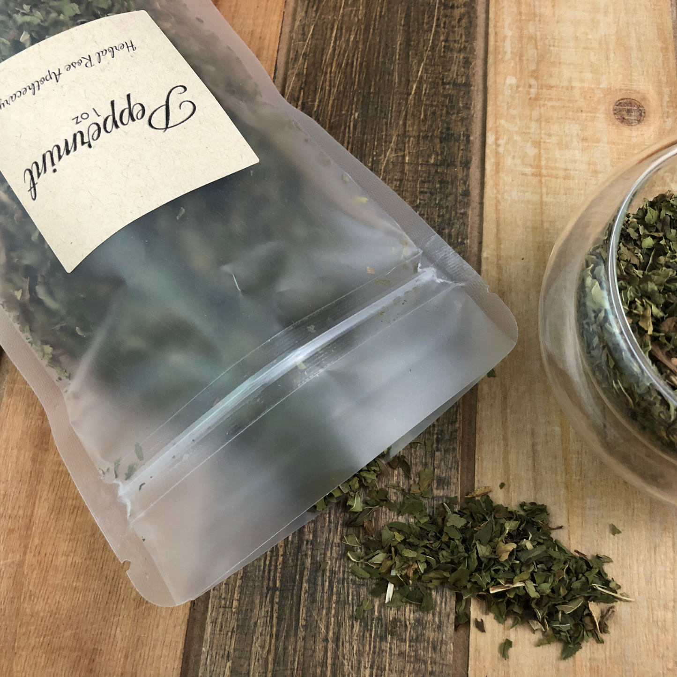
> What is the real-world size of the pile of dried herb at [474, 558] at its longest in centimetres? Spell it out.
ten centimetres
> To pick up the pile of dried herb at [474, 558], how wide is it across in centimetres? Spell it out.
four centimetres
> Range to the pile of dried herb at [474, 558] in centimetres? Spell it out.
twenty-six centimetres
